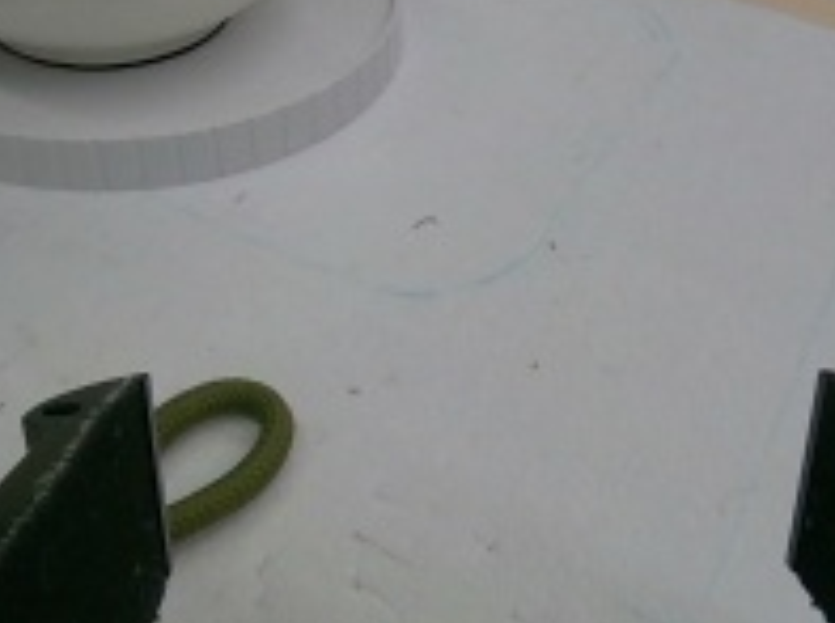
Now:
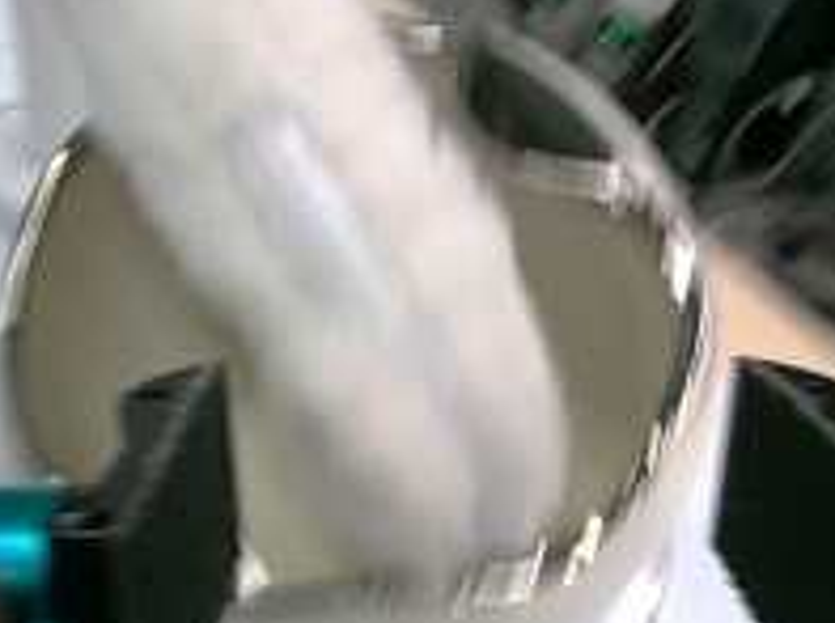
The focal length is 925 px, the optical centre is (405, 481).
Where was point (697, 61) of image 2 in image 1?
out of view
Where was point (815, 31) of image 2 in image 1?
out of view
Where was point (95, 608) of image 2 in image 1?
on the gripper
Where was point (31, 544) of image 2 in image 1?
on the gripper
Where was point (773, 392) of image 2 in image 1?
on the gripper
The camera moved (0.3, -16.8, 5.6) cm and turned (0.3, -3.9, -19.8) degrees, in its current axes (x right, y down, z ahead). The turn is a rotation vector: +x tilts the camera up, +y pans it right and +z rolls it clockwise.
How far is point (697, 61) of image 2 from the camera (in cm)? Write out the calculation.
Same point in image 1: out of view, so can't triangulate
Depth: about 140.4 cm
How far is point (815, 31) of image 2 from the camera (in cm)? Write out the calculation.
Same point in image 1: out of view, so can't triangulate
Depth: about 136.4 cm
